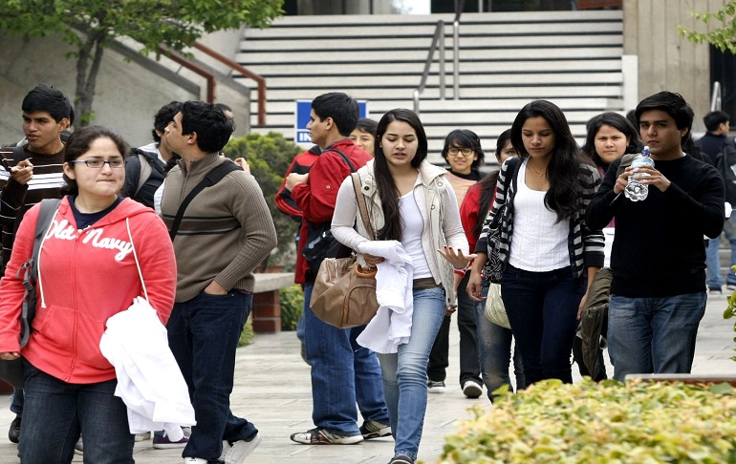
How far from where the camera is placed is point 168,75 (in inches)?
1635

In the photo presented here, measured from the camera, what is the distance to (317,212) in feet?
50.7

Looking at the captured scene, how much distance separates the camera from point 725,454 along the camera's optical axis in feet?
21.6

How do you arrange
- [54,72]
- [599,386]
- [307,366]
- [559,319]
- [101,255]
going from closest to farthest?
[599,386], [101,255], [559,319], [307,366], [54,72]

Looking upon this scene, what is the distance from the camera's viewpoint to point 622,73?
4653 cm

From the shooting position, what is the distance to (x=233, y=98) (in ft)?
146

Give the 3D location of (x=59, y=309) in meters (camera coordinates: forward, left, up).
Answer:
(10.40, 1.20, -0.30)

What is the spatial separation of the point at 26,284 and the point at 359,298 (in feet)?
10.9

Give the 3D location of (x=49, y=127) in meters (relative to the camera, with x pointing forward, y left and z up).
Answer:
(15.02, 1.80, 0.59)

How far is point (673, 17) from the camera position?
46.8 meters

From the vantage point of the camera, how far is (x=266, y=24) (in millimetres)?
35875

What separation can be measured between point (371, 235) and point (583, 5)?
124 feet

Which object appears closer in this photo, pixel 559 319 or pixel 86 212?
pixel 86 212

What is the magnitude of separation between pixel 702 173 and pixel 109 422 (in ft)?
11.3

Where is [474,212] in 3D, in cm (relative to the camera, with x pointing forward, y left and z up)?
(1727, -69, 13)

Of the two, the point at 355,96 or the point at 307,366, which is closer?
the point at 307,366

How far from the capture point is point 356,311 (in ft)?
44.7

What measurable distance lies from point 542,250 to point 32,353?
355cm

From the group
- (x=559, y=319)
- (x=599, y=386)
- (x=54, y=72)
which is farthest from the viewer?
(x=54, y=72)

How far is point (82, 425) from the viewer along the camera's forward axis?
33.8ft

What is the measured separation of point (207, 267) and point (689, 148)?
8.26 meters

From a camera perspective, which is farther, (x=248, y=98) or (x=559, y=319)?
(x=248, y=98)

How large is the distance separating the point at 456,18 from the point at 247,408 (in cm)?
2917
